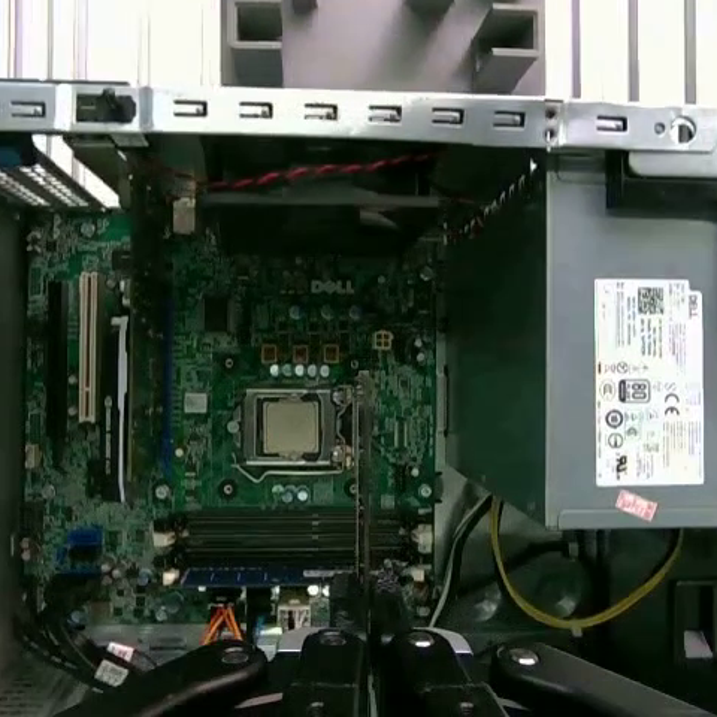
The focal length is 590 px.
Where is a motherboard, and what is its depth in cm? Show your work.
Position in the image: (218, 410)
Edges: (25, 416), (435, 425)
Apparent span = √((435 - 25)² + (425 - 416)²) = 410 px
True span ≈ 24.3 cm
Depth = focal length · true span / apparent span = 590 · 24.3 / 410 = 35.0 cm
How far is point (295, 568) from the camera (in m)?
0.344
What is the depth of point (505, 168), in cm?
23.1
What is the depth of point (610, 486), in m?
0.221
